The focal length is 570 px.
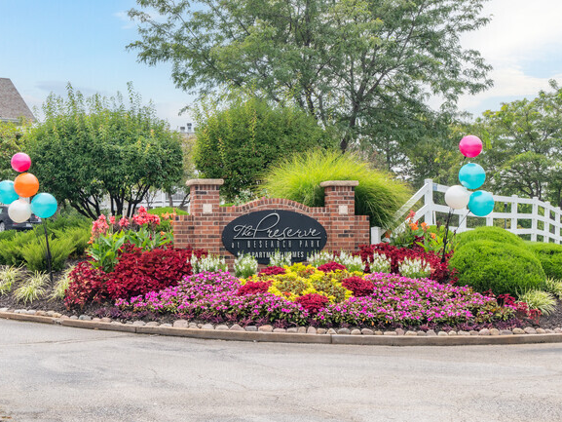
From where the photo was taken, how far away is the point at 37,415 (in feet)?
15.8

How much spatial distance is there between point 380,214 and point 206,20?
1579cm

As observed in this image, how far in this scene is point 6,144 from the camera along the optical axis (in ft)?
51.7

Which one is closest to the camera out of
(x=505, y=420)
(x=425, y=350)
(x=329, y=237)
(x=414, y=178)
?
(x=505, y=420)

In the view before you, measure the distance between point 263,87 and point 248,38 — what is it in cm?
199

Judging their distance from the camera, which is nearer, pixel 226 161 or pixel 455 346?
pixel 455 346

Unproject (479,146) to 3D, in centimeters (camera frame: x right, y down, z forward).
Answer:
(356, -115, 1036)

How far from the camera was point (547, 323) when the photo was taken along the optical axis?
878cm

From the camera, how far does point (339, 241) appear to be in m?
11.4

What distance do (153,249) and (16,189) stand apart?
2.71m

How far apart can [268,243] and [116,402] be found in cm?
622

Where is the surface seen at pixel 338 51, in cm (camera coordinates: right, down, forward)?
(226, -630, 2270)

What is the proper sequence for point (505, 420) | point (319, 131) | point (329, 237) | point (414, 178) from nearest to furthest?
point (505, 420), point (329, 237), point (319, 131), point (414, 178)

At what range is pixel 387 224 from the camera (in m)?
12.2

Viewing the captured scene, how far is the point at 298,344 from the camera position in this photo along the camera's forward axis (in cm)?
764

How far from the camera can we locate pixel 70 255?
13.2 m

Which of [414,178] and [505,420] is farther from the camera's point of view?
[414,178]

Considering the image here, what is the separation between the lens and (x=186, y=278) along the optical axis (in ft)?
31.3

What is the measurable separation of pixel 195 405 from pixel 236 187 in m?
12.5

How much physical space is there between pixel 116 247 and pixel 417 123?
57.1 ft

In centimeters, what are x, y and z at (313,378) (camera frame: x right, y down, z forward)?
(34, 175, 601)

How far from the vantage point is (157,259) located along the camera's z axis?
969cm

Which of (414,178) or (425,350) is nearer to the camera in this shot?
(425,350)
